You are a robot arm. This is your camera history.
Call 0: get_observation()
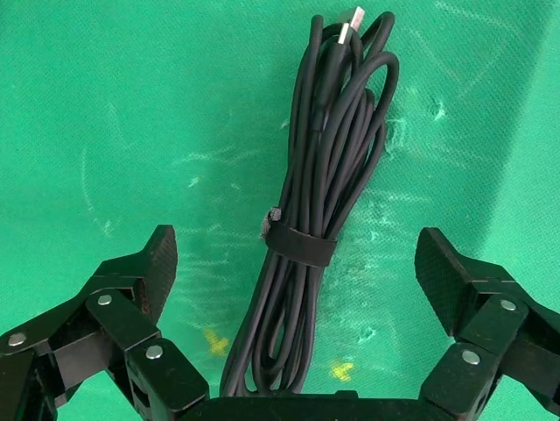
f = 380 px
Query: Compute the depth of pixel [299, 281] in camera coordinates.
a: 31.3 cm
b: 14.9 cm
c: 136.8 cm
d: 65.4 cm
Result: b
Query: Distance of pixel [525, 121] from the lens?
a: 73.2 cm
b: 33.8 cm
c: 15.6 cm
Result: c
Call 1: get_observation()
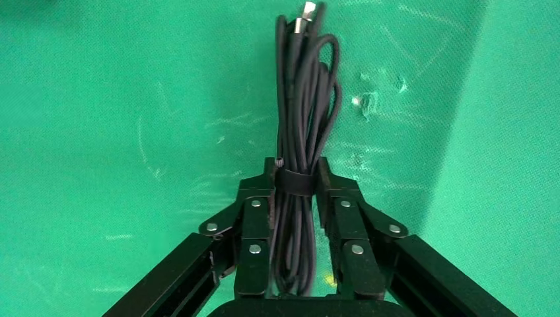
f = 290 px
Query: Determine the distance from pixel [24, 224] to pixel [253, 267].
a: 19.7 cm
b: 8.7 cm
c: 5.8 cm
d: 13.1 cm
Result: a
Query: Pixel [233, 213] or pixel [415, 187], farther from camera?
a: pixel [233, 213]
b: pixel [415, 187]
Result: b
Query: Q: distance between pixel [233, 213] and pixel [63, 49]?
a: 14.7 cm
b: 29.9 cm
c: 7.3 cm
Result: a
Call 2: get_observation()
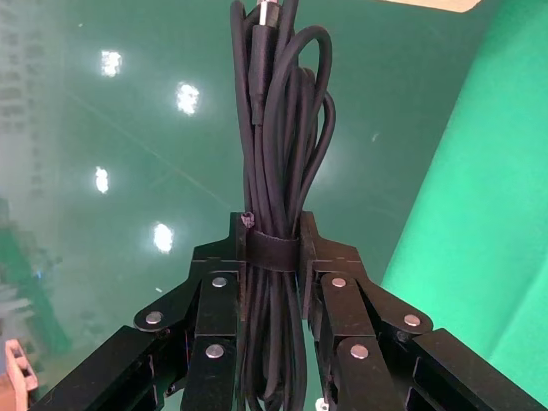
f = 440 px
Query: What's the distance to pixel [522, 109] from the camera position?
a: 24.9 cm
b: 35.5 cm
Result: b
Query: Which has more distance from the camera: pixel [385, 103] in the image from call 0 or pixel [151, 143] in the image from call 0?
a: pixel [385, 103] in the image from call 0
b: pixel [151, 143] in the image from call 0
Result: b
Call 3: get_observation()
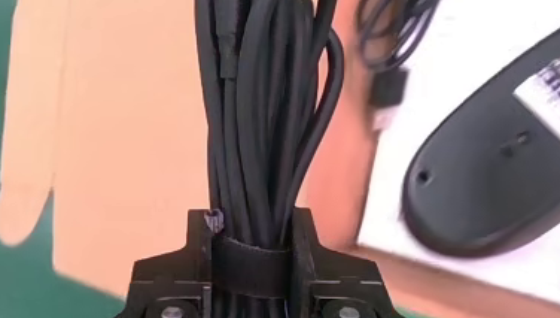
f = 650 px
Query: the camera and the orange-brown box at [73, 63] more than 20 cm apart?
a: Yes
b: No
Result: a
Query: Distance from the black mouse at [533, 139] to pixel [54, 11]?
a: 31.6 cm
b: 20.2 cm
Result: a
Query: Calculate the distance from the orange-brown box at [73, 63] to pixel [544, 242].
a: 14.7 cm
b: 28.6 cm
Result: b
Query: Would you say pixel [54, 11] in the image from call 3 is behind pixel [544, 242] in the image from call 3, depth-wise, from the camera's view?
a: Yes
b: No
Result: a
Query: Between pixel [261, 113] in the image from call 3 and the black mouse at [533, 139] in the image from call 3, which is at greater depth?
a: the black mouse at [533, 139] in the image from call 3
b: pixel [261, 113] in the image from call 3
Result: a
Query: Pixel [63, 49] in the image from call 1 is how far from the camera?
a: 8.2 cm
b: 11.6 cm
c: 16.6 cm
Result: c
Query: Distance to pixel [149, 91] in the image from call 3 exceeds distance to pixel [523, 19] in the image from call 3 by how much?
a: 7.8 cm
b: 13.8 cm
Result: a
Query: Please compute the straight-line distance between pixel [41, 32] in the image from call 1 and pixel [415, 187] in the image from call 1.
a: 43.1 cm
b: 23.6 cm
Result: b
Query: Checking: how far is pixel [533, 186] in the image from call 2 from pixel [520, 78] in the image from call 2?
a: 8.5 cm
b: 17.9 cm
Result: a
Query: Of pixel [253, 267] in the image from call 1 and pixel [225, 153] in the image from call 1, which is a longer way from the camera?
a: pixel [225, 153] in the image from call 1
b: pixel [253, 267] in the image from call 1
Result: a
